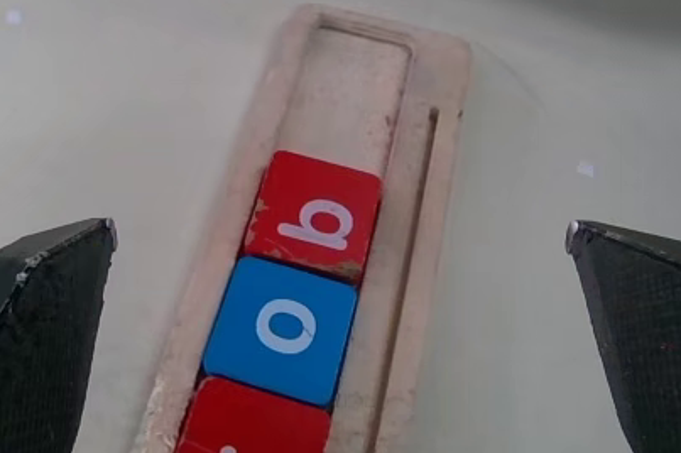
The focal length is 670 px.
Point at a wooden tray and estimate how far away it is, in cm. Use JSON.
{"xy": [362, 92], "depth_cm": 20.6}
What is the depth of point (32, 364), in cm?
7.3
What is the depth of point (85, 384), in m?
0.089
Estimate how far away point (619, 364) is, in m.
0.090
